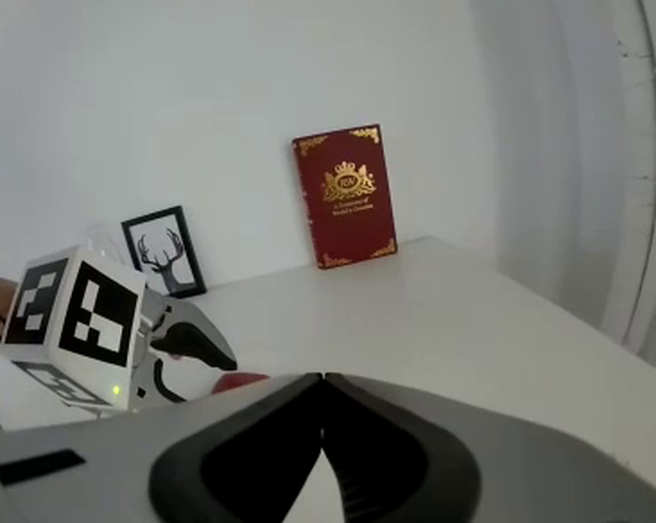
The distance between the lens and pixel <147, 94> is 0.456 m.
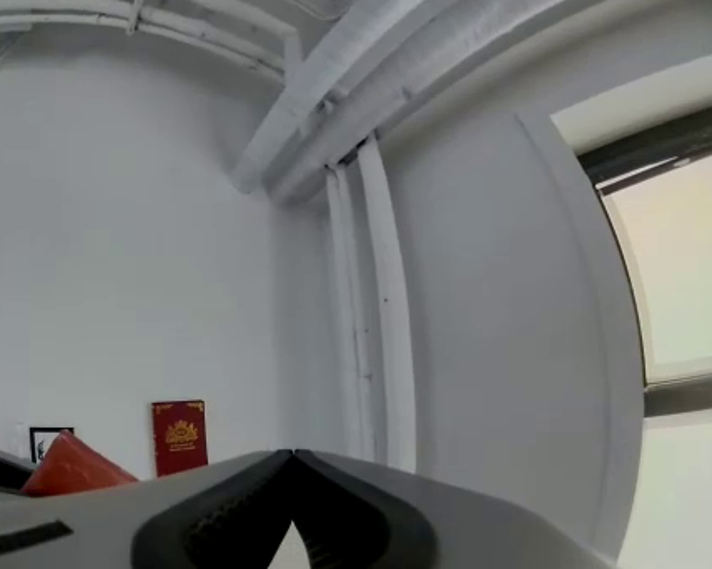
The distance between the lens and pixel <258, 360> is 0.928 m.
